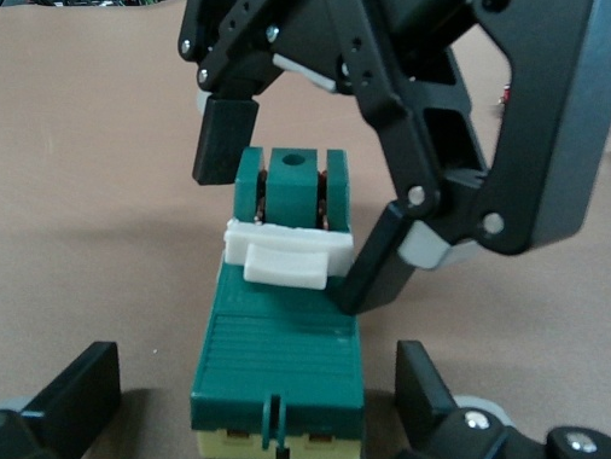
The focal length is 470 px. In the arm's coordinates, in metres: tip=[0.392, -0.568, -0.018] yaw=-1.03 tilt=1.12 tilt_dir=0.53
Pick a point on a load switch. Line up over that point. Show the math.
Load switch: pixel (281, 349)
Going straight down, the gripper lands at: (258, 368)
Offset right in the image ≈ 0.009 m
Offset up in the image ≈ -0.023 m (as if seen from straight overhead; perspective puts the point's pixel above the landing spot)
Image right, in the arm's axes = (cos(yaw), sin(yaw)) = (cos(-1.03), sin(-1.03)) = (0.515, -0.857)
Image up, in the arm's axes = (-sin(yaw), cos(yaw)) = (0.857, 0.515)
Move = offset right * image right + offset up * image up = 0.009 * (0.515, -0.857) + (-0.023) * (0.857, 0.515) = (-0.015, -0.020) m
Target = tip + move = (0.392, -0.568) + (-0.015, -0.020) = (0.377, -0.588) m
Length of the move = sqrt((-0.015)^2 + (-0.020)^2) = 0.025 m
Lined up before the move (within 0.02 m)? 0.025 >= 0.02, so no
